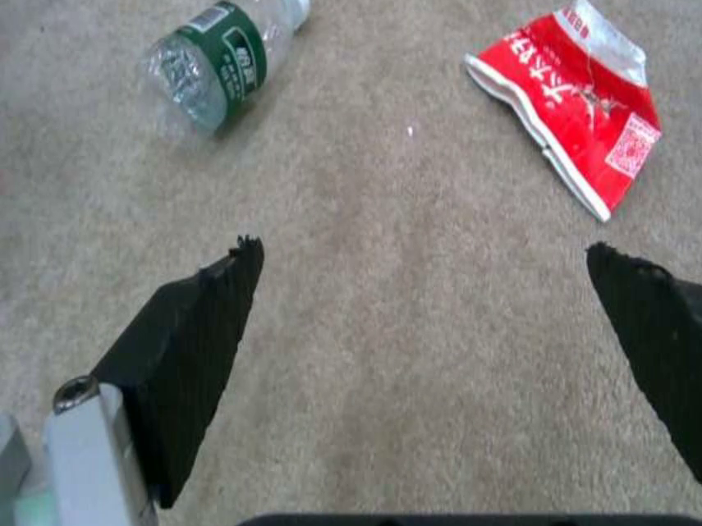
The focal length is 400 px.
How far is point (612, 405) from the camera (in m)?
0.245
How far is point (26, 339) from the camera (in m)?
0.261
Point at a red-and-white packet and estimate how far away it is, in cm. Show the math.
Pixel: (575, 102)
Opposite edges: (523, 26), (644, 163)
Apparent span = sqrt((644 - 523)**2 + (163 - 26)**2) = 183 px
Physical span ~ 14.8 cm
Distance from the camera = focal length * physical span / apparent span = 400 * 14.8 / 183 = 32.3 cm
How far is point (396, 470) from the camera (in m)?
0.227
